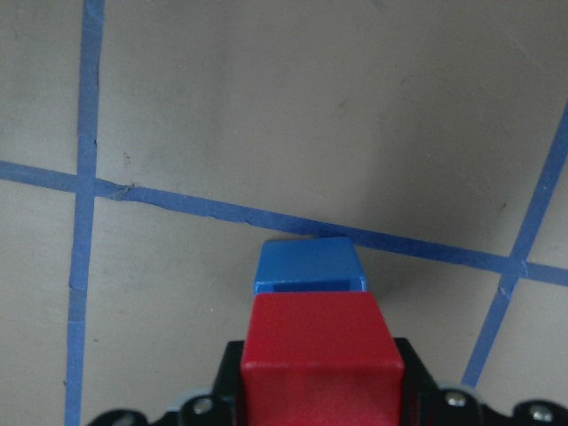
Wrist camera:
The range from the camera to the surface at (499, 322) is two hundred thirty-eight millimetres.
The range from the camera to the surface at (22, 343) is two hundred forty-seven millimetres.
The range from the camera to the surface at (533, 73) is one hundred ninety-nine millimetres.
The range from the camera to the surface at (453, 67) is one hundred ninety-nine millimetres.
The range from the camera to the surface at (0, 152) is two hundred fourteen millimetres.
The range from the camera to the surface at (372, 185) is two hundred sixteen millimetres.
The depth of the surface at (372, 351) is one hundred thirty-three millimetres.
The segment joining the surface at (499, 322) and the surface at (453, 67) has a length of one hundred forty-seven millimetres.
